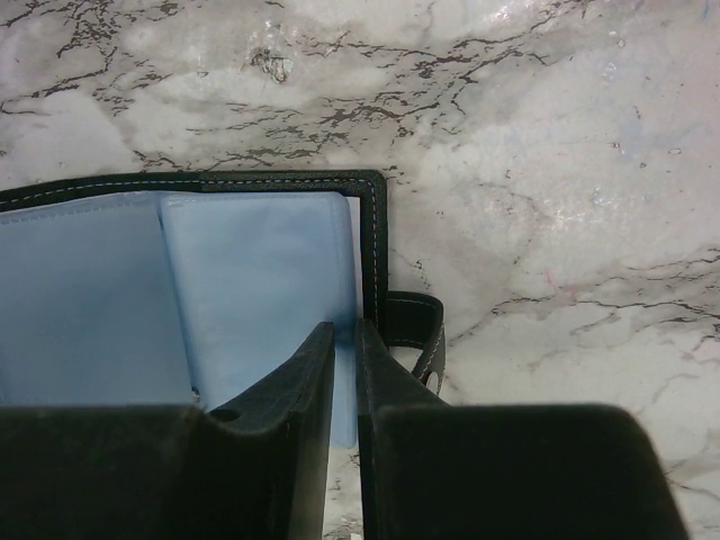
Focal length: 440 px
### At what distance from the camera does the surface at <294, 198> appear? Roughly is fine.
around 13 centimeters

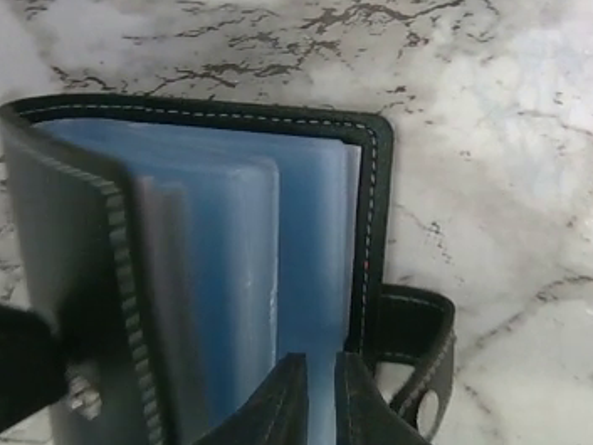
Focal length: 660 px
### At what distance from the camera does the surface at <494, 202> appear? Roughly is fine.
around 15 centimeters

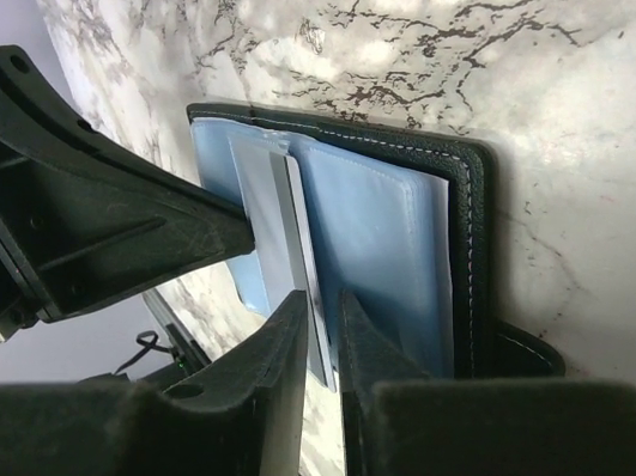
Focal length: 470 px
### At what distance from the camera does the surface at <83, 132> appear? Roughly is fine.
around 19 centimeters

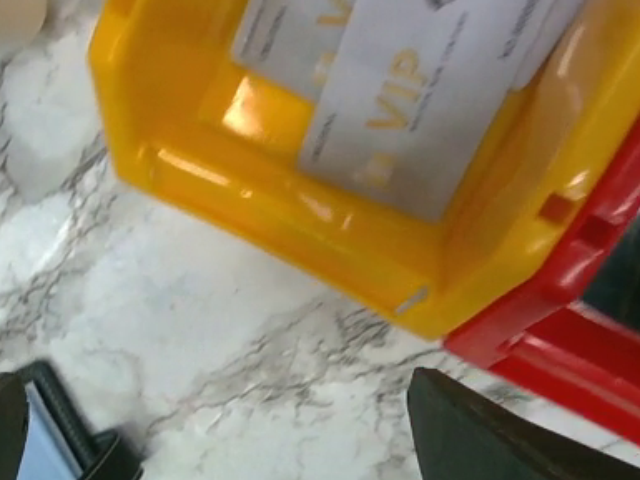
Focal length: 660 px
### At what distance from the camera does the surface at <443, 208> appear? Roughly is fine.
around 23 centimeters

